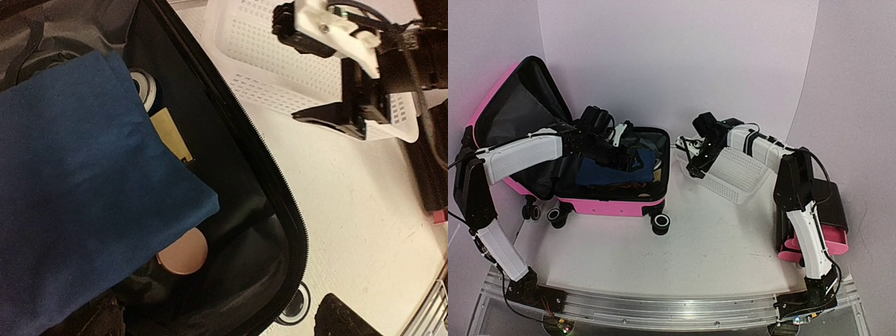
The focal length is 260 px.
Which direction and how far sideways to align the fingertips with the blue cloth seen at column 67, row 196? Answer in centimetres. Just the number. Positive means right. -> -12.1
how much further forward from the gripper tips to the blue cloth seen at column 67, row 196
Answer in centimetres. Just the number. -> 9.7
